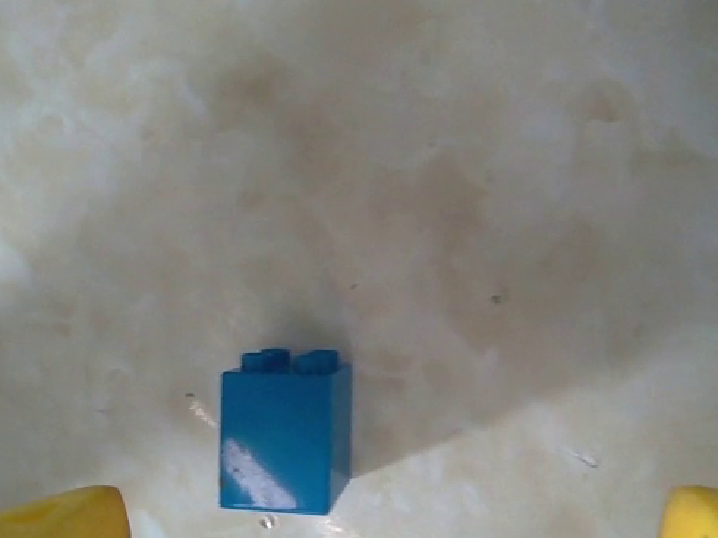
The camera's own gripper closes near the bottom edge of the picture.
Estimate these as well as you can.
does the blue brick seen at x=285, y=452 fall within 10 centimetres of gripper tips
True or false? True
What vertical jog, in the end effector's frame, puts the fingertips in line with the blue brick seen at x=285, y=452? Down: 3.6 centimetres
